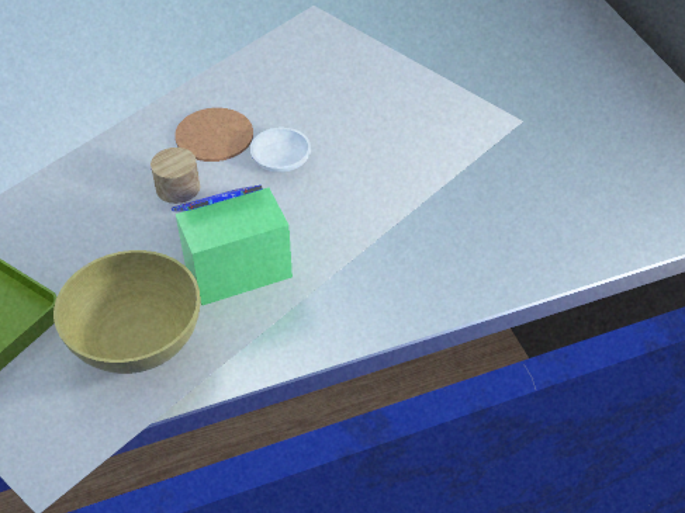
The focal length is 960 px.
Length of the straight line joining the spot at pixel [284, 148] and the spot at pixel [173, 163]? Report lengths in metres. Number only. 0.13
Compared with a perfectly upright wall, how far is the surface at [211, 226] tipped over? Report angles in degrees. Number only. 90
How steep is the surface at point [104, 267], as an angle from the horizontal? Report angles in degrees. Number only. 77
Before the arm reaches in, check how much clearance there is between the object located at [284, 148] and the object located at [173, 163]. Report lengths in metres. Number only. 0.06
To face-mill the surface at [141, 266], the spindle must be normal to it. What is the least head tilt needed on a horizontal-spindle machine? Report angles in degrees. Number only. 17
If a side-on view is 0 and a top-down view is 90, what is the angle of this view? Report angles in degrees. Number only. 48
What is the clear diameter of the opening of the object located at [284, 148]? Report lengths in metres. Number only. 0.06
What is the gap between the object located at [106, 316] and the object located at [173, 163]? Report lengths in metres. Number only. 0.12
